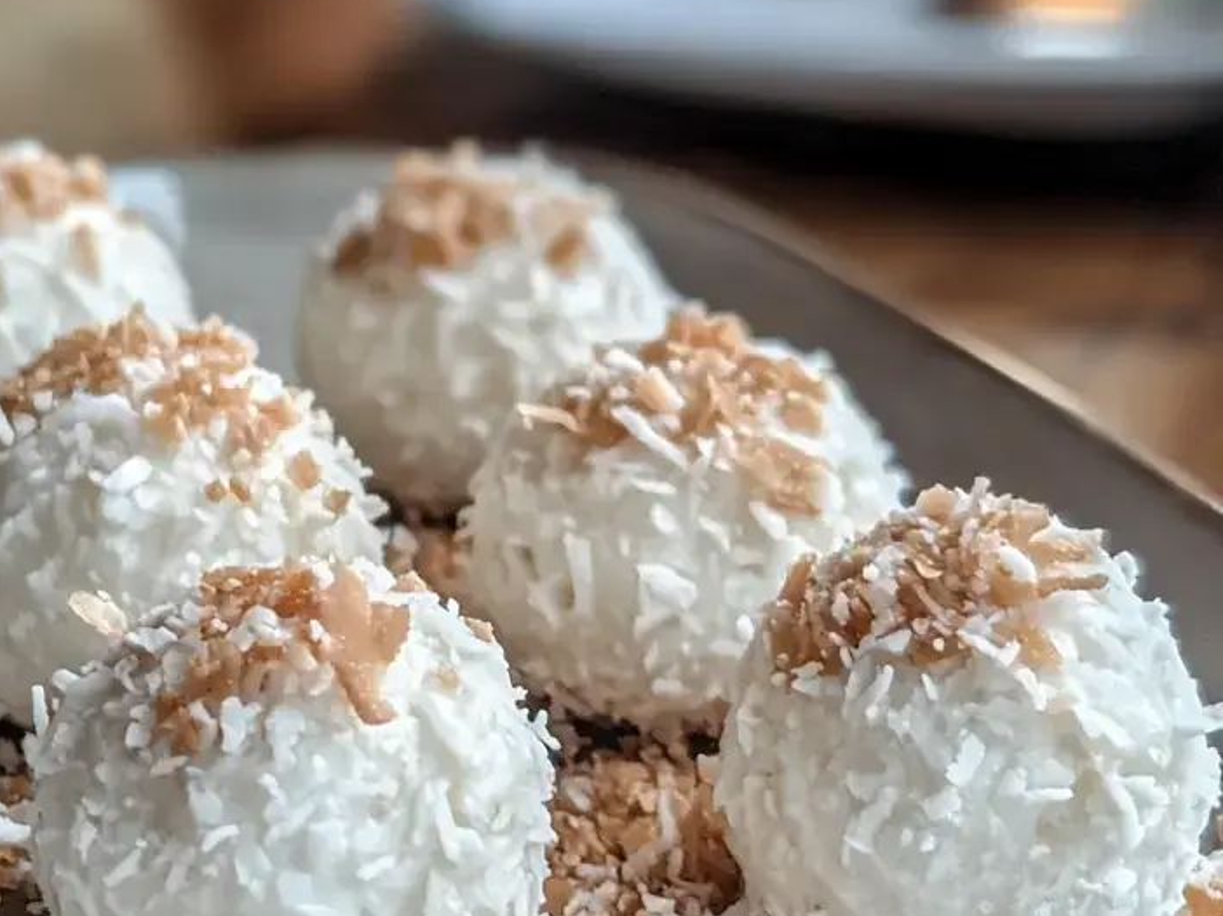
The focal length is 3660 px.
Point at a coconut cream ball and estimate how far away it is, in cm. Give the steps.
Position in the image: (295, 819)
Edges: (32, 836), (547, 805)
Size in pixels = sqrt((547 - 32)**2 + (836 - 805)**2) = 516 px
Real size ~ 4.3 cm
Depth = focal length * real size / size in pixels = 3660 * 4.3 / 516 = 30.5 cm
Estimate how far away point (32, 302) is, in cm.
38.9
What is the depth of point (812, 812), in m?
0.31
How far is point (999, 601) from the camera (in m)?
0.32
